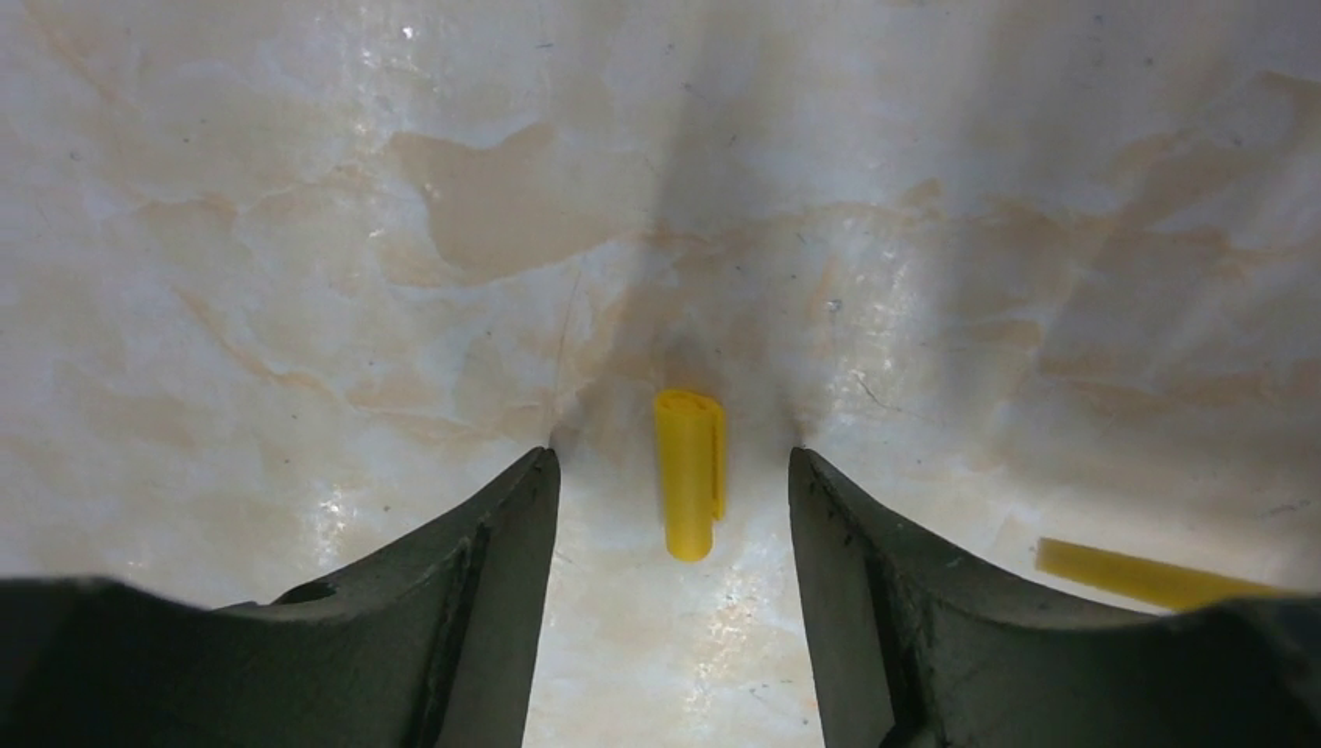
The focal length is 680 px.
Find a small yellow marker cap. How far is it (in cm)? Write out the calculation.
Location: (692, 472)
Edges: (658, 475), (726, 475)
Size in the image = 726 - 658 = 68 px
Actual size ≈ 1.5 cm
Depth = focal length · actual size / size in the image = 680 · 1.5 / 68 = 15.0 cm
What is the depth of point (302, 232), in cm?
13.0
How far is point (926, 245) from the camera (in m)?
0.127
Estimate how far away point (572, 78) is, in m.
0.115
